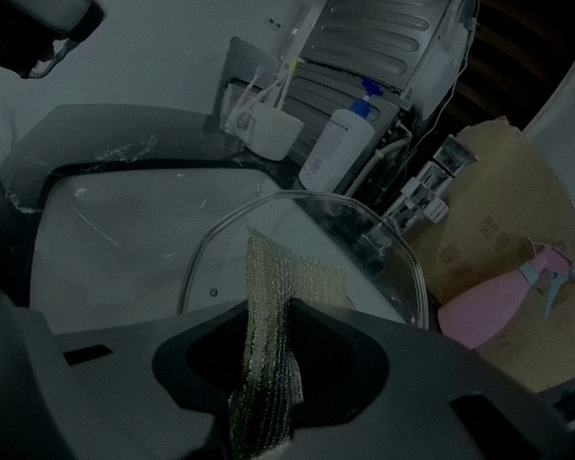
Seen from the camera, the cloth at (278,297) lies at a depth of 0.106 meters.
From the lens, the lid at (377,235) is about 0.240 meters away.
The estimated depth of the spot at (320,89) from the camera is 0.515 meters.
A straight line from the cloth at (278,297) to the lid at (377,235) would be 0.198 meters long.
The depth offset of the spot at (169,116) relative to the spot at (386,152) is -0.209 meters.
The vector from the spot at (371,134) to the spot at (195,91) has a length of 1.953 meters.
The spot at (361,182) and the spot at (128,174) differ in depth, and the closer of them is the spot at (128,174).
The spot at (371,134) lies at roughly 0.211 meters from the camera.
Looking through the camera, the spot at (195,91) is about 1.259 meters away.
